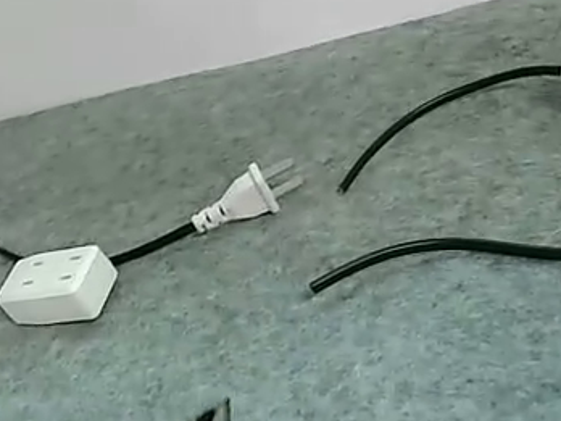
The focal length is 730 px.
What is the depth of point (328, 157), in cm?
33.8
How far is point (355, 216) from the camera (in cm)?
30.3
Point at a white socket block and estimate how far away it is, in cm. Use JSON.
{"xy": [63, 286], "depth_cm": 29.1}
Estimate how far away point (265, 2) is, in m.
0.426
